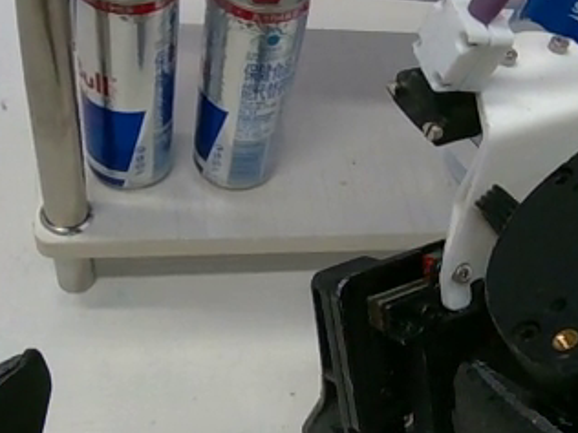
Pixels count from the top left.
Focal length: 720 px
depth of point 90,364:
17.0 inches.
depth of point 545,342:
4.9 inches.
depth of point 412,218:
18.3 inches.
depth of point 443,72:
7.6 inches.
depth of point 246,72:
14.9 inches.
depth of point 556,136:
7.5 inches.
